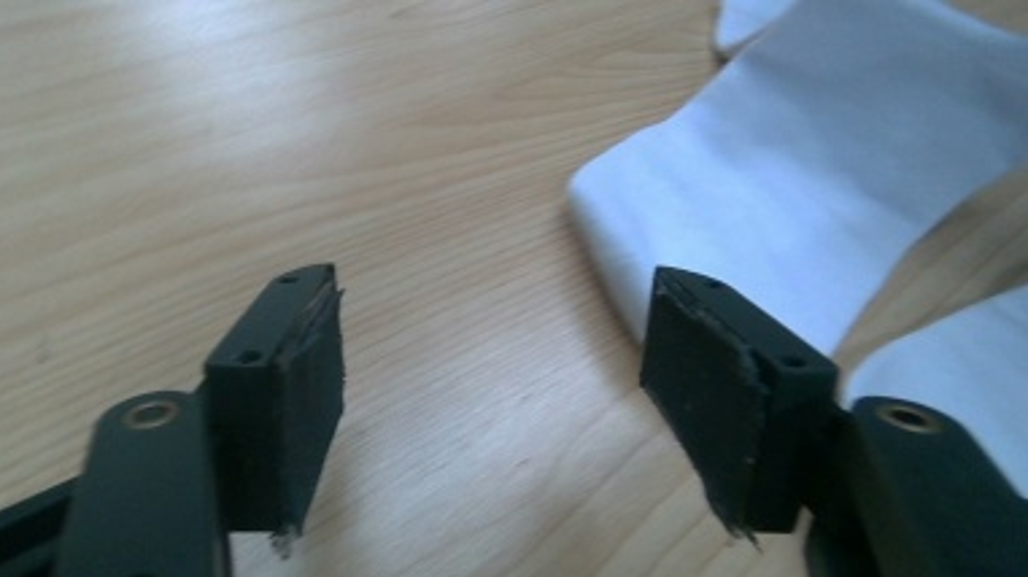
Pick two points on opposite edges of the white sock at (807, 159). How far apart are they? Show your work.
True size ≈ 8.3 cm
Opposite edges: (732, 62), (891, 266)
Size in pixels = √((891 − 732)² + (266 − 62)²) = 259 px
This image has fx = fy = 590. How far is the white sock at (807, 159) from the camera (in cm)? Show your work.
Depth = focal length × true size ÷ size in pixels = 590 × 8.3 ÷ 259 = 18.9 cm
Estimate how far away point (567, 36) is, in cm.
21.9
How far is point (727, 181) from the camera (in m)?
0.180
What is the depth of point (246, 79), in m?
0.186
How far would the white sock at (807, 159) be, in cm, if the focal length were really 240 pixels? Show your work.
Depth = focal length × true size ÷ size in pixels = 240 × 8.3 ÷ 259 = 7.7 cm
